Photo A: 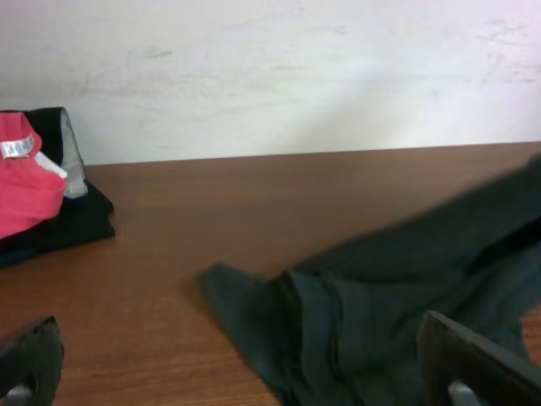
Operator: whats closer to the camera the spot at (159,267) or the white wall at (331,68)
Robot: The spot at (159,267)
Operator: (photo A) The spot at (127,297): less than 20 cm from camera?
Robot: Nope
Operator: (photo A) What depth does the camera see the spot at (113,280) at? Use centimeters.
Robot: 35.9 cm
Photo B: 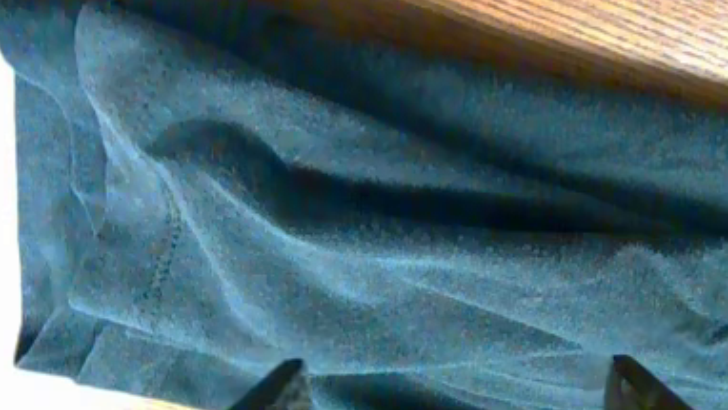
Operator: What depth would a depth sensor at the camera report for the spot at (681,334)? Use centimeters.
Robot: 17.4 cm
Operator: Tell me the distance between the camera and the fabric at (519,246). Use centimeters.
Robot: 15.5 cm
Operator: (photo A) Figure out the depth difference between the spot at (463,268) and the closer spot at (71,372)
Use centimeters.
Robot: 12.2 cm
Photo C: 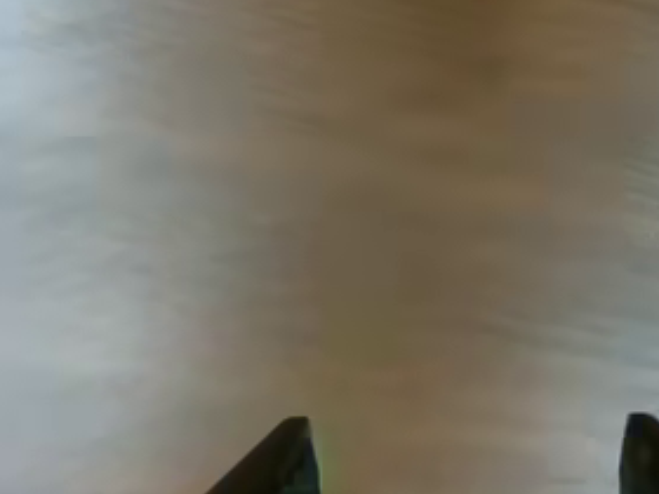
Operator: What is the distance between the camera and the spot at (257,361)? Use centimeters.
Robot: 16.8 cm
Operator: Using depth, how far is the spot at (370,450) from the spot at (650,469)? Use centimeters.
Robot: 11.4 cm
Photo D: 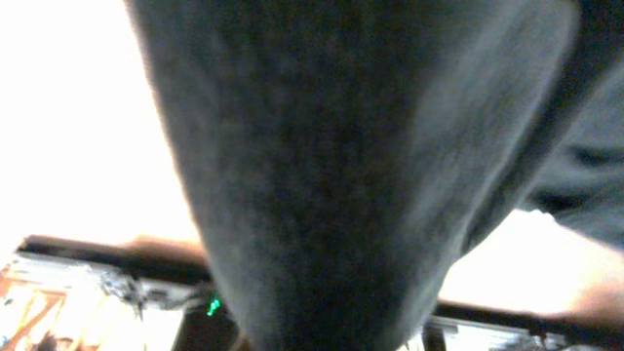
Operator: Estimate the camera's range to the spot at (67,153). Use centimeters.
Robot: 23.0 cm
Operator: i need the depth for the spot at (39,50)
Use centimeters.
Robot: 17.8 cm
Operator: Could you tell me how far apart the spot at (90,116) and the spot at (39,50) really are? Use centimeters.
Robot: 4.4 cm
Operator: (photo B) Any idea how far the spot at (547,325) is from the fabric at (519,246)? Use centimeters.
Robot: 2.9 cm
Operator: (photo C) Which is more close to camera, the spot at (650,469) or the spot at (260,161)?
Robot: The spot at (650,469)
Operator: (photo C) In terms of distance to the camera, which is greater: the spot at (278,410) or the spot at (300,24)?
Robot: The spot at (278,410)
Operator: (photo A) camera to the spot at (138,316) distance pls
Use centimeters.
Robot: 32.0 cm
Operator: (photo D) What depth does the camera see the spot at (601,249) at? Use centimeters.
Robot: 27.1 cm
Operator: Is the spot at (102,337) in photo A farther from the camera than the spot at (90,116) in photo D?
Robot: Yep
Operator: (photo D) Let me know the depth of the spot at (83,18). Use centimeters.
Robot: 16.5 cm
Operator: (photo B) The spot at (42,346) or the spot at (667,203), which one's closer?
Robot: The spot at (667,203)
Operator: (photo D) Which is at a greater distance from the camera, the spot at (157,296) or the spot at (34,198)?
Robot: The spot at (157,296)
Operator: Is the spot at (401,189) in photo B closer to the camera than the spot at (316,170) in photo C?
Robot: Nope
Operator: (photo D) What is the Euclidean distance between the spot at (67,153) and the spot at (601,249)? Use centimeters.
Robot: 43.9 cm
